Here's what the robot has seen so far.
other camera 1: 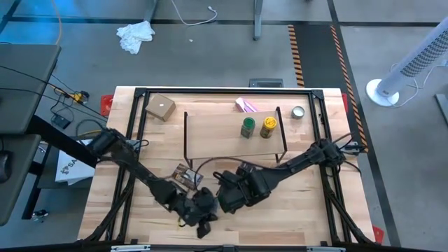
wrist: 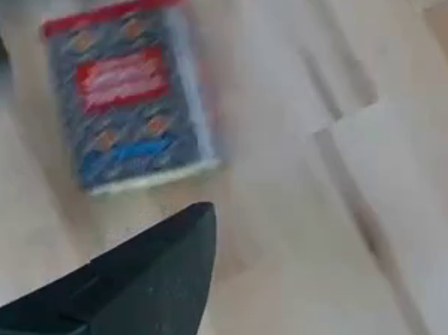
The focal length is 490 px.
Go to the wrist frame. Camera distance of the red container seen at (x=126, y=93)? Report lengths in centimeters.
22.1 centimetres.
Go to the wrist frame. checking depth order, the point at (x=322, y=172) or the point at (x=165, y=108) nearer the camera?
The point at (x=165, y=108).
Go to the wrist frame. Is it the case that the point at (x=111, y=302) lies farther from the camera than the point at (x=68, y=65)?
No.
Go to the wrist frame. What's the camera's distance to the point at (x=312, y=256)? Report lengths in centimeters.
25.3 centimetres.
